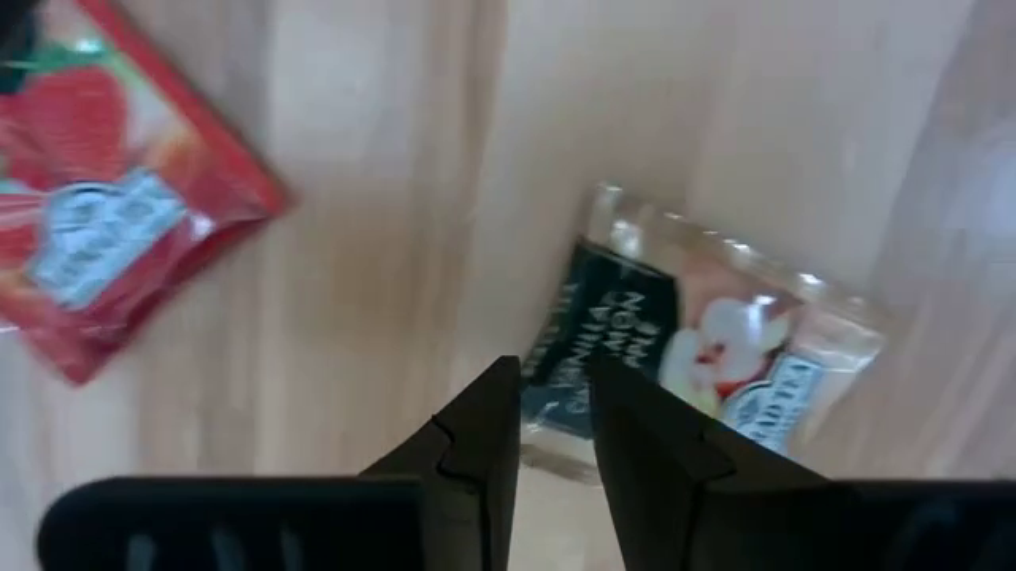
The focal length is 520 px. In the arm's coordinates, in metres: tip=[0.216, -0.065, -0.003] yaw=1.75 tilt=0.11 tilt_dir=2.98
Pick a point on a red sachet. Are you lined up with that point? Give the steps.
Red sachet: at (110, 238)
Where the gripper would land: (554, 366)
Gap right in the image ≈ -0.090 m
Gap up in the image ≈ 0.031 m
Image right, in the arm's axes = (cos(yaw), sin(yaw)) = (cos(1.75), sin(1.75)) = (-0.178, 0.984)
Image up, in the arm's axes = (-sin(yaw), cos(yaw)) = (-0.984, -0.178)
Move = gap right × image right + gap up × image up = -0.090 × (-0.178, 0.984) + 0.031 × (-0.984, -0.178) = (-0.014, -0.094) m
Goal = tip + move = (0.216, -0.065) + (-0.014, -0.094) = (0.202, -0.159) m
Distance to move = √((-0.014)² + (-0.094)²) = 0.095 m
Lined up (within 0.02 m)? 0.095 ≥ 0.02, so no
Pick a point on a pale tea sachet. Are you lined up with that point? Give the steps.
Pale tea sachet: at (697, 357)
Where the gripper would land: (554, 366)
Gap right in the image ≈ 0.033 m
Gap up in the image ≈ 0.002 m
Image right, in the arm's axes = (cos(yaw), sin(yaw)) = (cos(1.75), sin(1.75)) = (-0.178, 0.984)
Image up, in the arm's axes = (-sin(yaw), cos(yaw)) = (-0.984, -0.178)
Move = gap right × image right + gap up × image up = 0.033 × (-0.178, 0.984) + 0.002 × (-0.984, -0.178) = (-0.008, 0.032) m
Goal = tip + move = (0.216, -0.065) + (-0.008, 0.032) = (0.208, -0.033) m
Distance to move = √((-0.008)² + 0.032²) = 0.033 m
Lined up (within 0.02 m)? 0.033 ≥ 0.02, so no
